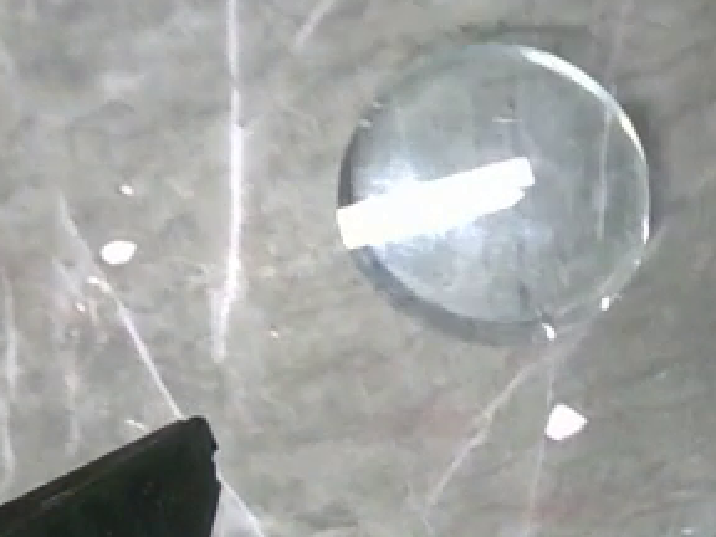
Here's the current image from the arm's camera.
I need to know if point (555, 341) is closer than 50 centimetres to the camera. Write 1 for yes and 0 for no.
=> 1
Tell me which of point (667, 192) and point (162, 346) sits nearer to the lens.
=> point (667, 192)
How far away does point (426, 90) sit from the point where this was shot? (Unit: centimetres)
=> 21.7
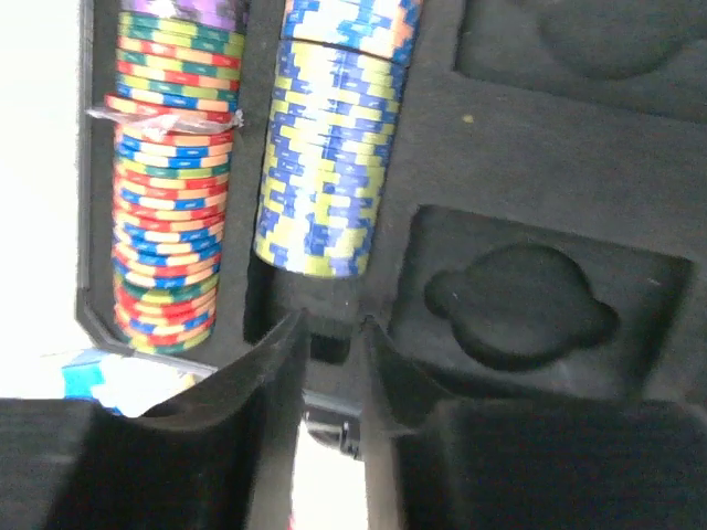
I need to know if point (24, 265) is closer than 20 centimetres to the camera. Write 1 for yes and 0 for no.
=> 0
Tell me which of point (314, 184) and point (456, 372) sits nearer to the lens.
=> point (314, 184)
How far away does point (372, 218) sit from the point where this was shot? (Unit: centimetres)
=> 15.4
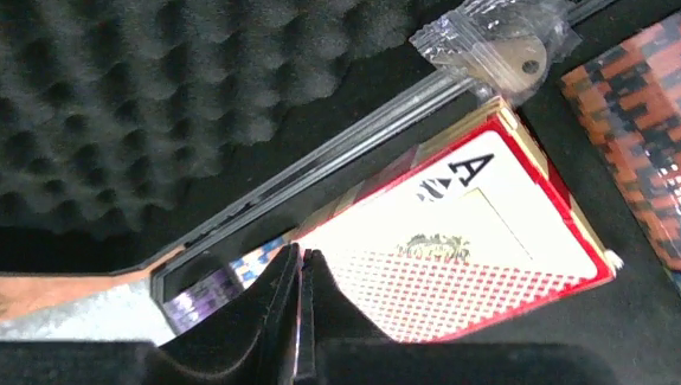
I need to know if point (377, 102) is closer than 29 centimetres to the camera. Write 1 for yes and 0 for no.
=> 1
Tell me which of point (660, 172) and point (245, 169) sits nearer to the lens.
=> point (660, 172)
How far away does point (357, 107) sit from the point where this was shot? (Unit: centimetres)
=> 19.0
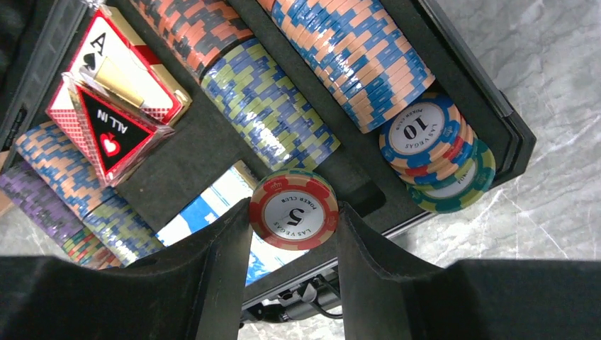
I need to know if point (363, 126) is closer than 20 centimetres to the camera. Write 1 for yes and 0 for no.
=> 1
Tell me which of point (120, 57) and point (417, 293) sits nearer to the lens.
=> point (417, 293)
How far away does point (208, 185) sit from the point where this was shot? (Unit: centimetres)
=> 18.9
